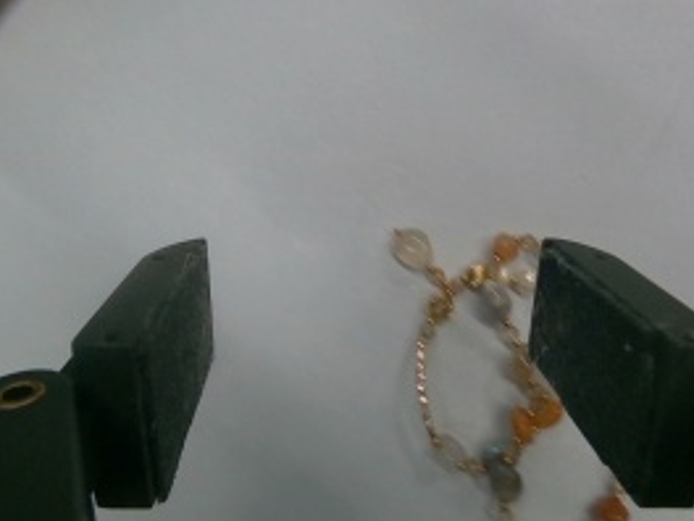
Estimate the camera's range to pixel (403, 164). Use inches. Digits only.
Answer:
6.8
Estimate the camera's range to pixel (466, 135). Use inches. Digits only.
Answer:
6.9
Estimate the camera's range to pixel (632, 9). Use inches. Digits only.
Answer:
7.1
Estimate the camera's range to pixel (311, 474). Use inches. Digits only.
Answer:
6.4
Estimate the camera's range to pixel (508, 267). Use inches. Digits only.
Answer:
6.7
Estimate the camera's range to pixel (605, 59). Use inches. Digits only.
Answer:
7.0
